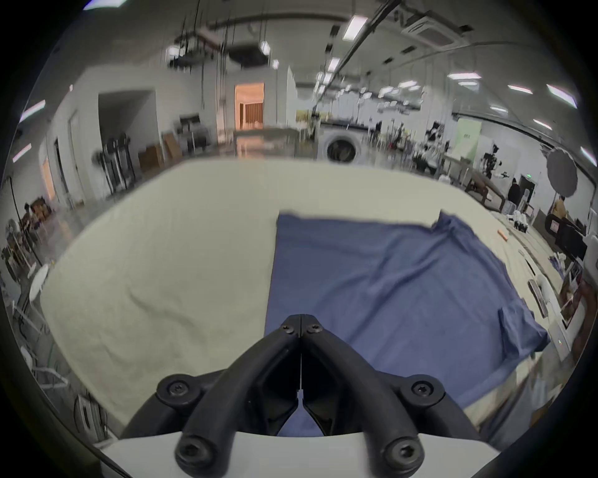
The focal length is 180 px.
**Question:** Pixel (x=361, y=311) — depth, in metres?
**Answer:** Around 0.236 m.

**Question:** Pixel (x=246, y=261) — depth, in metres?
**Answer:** Around 0.303 m.

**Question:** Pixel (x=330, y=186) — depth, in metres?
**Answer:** Around 0.622 m.

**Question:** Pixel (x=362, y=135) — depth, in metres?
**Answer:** Around 1.768 m.

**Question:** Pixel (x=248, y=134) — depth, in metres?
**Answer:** Around 1.737 m.

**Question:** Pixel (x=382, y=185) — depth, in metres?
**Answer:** Around 0.692 m.

